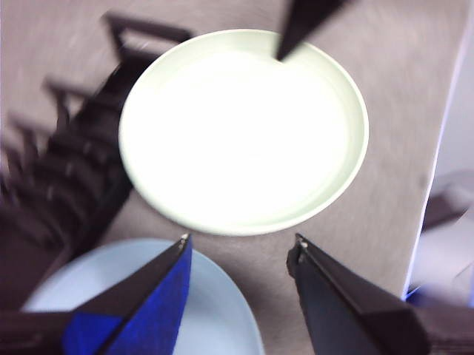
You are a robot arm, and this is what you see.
how far r the fingers from the green plate near (244, 129)
Use cm. Leave out the unit.
Answer: 19.5
How much left-right adjustment before the fingers are lined up with the blue plate near (215, 314)? Use cm.
Answer: left: 2.2
How far is the blue plate near (215, 314) beyond where the jaws currently end, along the gripper axis? Use cm. Leave out the unit.
Answer: 10.0
Estimate the vertical offset, in the tool frame, from the end-effector axis to the blue plate near (215, 314). Use cm.
Answer: down: 12.6
